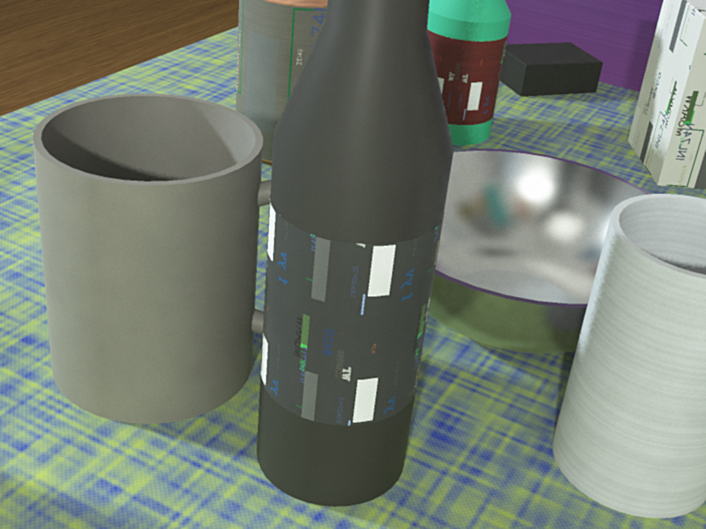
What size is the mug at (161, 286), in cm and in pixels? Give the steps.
Physical size ≈ 13.9 cm
Endpoints: (146, 94), (173, 420)
Apparent size = √((173 − 146)² + (420 − 94)²) = 327 px
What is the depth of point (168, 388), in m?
0.39
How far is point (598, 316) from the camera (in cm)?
36.1
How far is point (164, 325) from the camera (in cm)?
37.5
